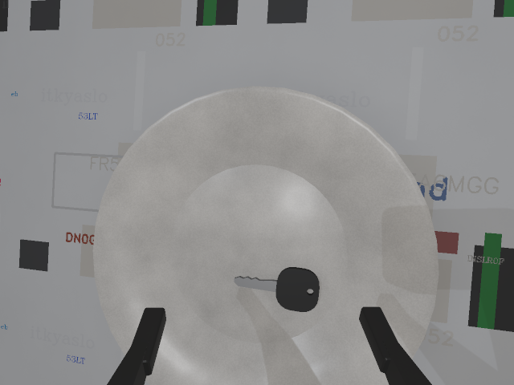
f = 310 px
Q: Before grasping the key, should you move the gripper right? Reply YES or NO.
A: YES
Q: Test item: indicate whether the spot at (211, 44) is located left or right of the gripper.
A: Left, judging by the image.
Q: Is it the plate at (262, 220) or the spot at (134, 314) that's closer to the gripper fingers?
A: The plate is closer.
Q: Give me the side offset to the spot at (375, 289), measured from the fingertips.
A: From here, 6.5 cm right.
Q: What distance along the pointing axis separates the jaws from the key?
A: 4.5 cm along the approach axis.
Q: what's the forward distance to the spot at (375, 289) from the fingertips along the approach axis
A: Estimated 3.5 cm.
